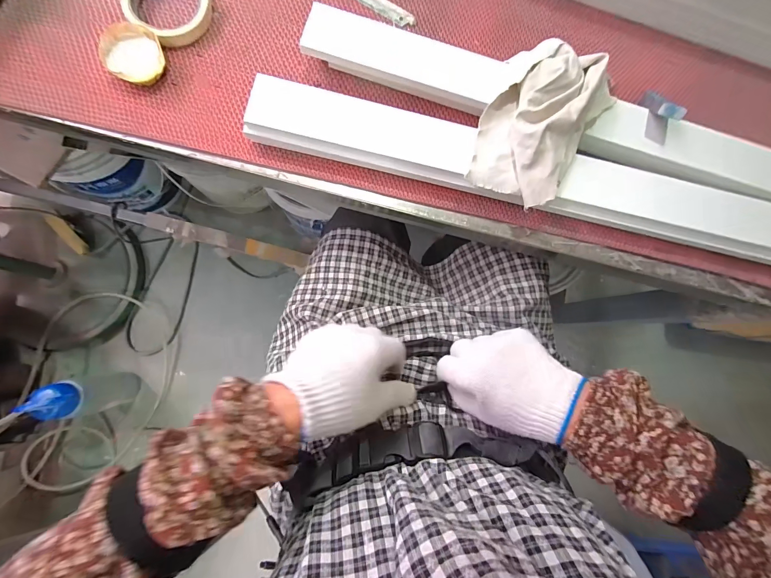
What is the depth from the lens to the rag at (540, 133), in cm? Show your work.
Edge pixels: (599, 52), (524, 208)
Actual size across the line of sight ≈ 19.4 cm
Size in the image = sqrt((599 - 524)^2 + (208 - 52)^2) = 173 px
Focal length ≈ 330 px
Depth = focal length * actual size / size in the image = 330 * 19.4 / 173 = 37.0 cm
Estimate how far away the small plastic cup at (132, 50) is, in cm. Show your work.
Edge pixels: (98, 53), (164, 53)
Actual size across the line of sight ≈ 7.6 cm
Size in the image = 164 - 98 = 66 px
Depth = focal length * actual size / size in the image = 330 * 7.6 / 66 = 38.0 cm
